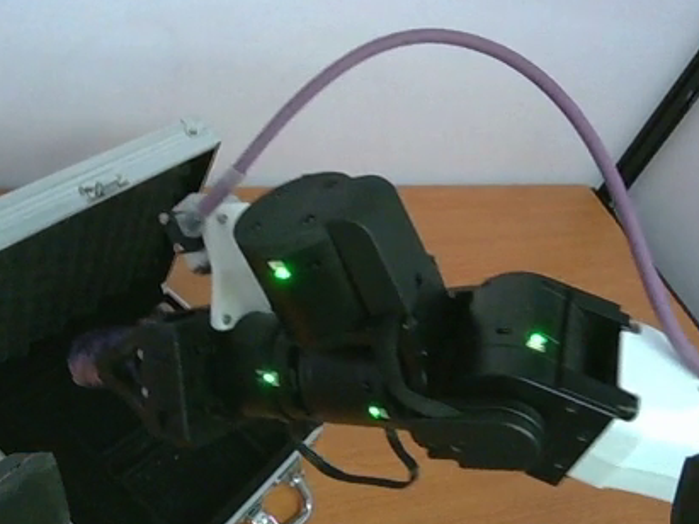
Question: Pixel x=94, y=465 — depth? A rough figure will do.
Answer: approx. 53 centimeters

Question: Pixel x=242, y=108 — depth? A rough figure will do.
Answer: approx. 75 centimeters

Question: Pixel x=295, y=330 — depth? A rough figure will do.
Answer: approx. 30 centimeters

Question: Pixel x=672, y=283 — depth? A rough figure will do.
Answer: approx. 101 centimeters

Question: Pixel x=687, y=157 — depth? A rough figure will do.
Answer: approx. 97 centimeters

Question: Pixel x=107, y=102 — depth? A rough figure will do.
Answer: approx. 69 centimeters

Question: Give me the range from the camera to pixel x=346, y=364. A rough figure will do.
Answer: approx. 30 centimeters

